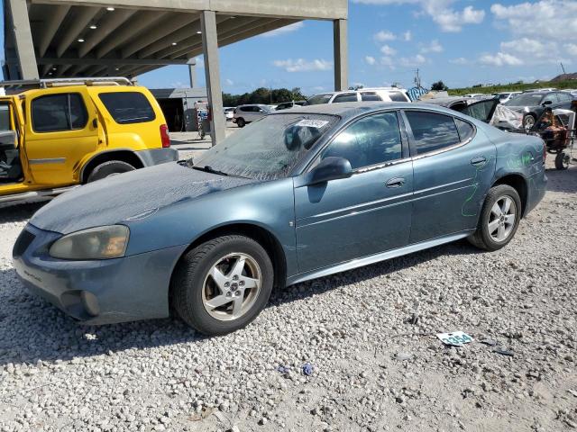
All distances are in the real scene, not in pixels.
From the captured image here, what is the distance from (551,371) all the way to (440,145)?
2117 millimetres

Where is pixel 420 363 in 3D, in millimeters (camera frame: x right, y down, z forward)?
(811, 905, 2900)

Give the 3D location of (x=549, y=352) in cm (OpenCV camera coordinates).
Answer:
(164, 86, 297)

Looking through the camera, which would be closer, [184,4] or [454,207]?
[454,207]

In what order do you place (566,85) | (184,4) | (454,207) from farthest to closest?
(566,85) → (184,4) → (454,207)

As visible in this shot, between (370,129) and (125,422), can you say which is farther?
(370,129)

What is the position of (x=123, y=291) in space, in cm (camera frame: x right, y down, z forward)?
(-101, 46, 289)

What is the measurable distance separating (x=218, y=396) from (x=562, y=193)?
21.9 ft

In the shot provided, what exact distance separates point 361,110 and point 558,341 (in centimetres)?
221

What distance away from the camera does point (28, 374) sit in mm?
2877

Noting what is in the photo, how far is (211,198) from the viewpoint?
3178 mm

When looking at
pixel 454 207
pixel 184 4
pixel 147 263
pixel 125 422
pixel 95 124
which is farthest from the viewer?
pixel 184 4

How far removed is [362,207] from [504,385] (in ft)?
5.14

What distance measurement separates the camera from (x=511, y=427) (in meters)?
2.35

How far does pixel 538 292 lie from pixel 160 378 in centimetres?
298

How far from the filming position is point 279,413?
8.17 ft

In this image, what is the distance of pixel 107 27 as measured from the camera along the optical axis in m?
19.8

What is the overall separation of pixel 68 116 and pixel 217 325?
4.98 metres

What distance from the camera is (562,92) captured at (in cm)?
1931

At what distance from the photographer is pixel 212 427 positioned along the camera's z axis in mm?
2402

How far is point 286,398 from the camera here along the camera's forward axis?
8.57ft

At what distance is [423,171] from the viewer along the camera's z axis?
398 cm

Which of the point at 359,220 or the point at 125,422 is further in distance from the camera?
the point at 359,220
